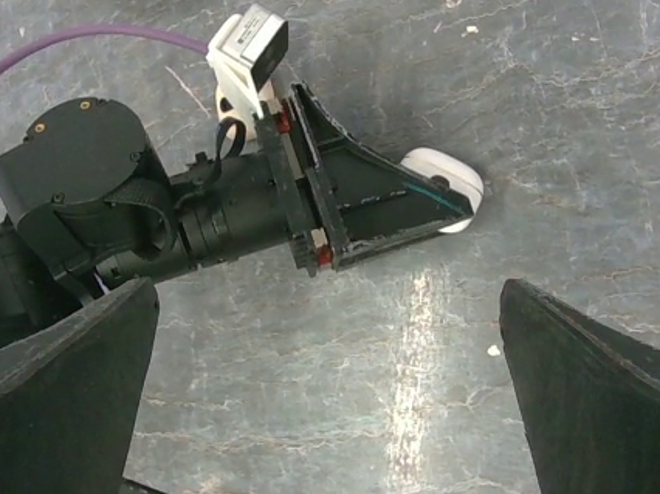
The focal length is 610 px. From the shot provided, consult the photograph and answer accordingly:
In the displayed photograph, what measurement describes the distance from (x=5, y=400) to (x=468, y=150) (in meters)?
0.333

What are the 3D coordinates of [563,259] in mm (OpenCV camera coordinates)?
(135, 7, 350)

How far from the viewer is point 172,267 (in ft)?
1.079

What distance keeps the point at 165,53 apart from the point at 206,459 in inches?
12.75

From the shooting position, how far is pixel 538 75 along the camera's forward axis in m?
0.362

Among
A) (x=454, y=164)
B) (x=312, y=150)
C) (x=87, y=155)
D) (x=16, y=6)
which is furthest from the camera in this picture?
(x=16, y=6)

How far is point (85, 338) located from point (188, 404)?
374mm

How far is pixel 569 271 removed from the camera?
0.348m

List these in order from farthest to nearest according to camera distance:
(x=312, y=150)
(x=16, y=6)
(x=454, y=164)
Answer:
(x=16, y=6), (x=454, y=164), (x=312, y=150)

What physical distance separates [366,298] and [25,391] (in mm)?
323

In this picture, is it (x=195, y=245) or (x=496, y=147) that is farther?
(x=496, y=147)

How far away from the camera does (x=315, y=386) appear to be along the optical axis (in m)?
0.416

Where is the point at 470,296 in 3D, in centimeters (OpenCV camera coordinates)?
(8.6, 3.0, 37.3)

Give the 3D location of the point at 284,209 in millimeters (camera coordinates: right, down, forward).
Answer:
(-24, -20, 321)

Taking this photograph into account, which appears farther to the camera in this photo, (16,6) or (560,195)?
(16,6)

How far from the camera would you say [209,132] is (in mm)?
471

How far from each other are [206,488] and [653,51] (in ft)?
1.352

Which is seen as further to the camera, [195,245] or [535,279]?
[535,279]

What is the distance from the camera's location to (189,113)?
1.580 ft

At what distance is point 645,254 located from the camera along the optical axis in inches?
13.03

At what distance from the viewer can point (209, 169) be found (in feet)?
1.094

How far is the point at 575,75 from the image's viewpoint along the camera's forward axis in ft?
1.155

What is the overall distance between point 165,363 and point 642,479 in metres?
0.431
